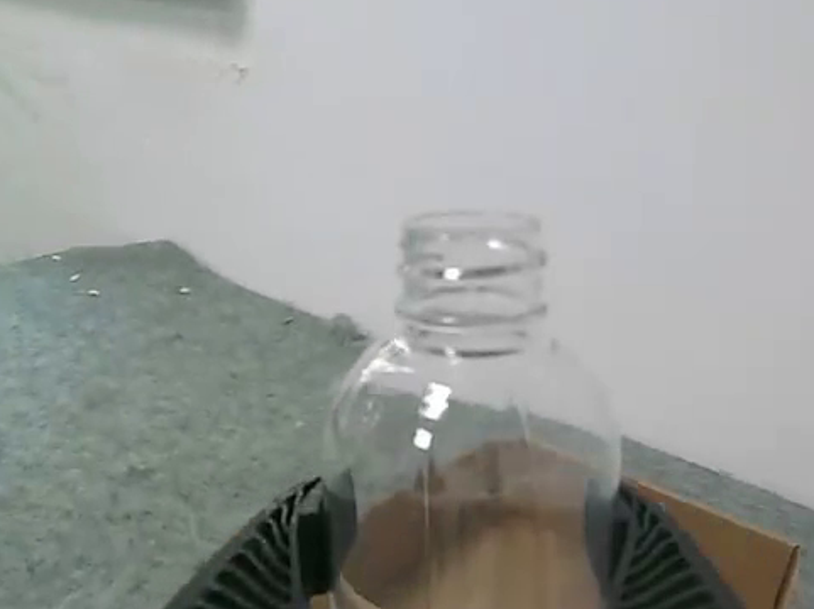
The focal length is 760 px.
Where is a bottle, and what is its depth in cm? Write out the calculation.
Location: (473, 484)
Opposite edges: (327, 479), (618, 479)
Size in the image = 618 - 327 = 291 px
Real size ≈ 4.6 cm
Depth = focal length * real size / size in the image = 760 * 4.6 / 291 = 12.0 cm
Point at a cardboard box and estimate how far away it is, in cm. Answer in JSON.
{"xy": [755, 560], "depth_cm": 36.8}
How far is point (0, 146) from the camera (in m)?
0.971
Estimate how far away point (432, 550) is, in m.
0.115
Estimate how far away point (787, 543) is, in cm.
35.8
